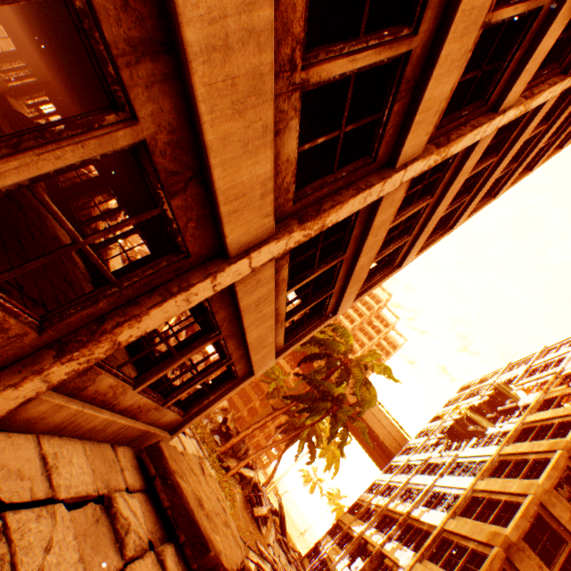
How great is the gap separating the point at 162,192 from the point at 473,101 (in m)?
6.78

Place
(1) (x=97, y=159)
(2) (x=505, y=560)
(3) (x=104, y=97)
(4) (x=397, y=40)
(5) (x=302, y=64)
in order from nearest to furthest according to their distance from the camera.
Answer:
1. (1) (x=97, y=159)
2. (5) (x=302, y=64)
3. (4) (x=397, y=40)
4. (3) (x=104, y=97)
5. (2) (x=505, y=560)

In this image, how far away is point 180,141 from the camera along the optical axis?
7.27 ft

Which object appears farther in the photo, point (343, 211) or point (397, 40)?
point (343, 211)

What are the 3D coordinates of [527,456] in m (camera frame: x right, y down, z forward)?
(13.72, 9.68, 16.17)

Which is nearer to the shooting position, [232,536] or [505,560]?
[232,536]

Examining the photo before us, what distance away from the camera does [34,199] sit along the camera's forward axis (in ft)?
26.3

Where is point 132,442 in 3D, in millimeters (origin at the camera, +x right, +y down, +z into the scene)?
(-2971, 3057, 5543)

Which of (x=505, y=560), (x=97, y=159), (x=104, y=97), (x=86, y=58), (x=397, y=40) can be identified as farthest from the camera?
(x=505, y=560)

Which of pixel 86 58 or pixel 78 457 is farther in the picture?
pixel 86 58

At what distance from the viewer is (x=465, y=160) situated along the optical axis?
21.0ft

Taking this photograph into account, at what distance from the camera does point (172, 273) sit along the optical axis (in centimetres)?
318

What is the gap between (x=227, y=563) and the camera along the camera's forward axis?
4.81 m

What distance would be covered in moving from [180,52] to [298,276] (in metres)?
4.13

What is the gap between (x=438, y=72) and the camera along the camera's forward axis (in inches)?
136

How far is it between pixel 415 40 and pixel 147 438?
7.69m

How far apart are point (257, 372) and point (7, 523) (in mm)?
5544

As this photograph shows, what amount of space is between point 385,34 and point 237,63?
6.00ft

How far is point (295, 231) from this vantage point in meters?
3.79

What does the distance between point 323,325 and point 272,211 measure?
581 centimetres

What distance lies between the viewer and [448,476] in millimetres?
21219

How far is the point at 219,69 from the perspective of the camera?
1915mm

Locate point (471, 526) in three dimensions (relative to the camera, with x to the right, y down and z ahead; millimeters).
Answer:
(9509, 12336, 14594)
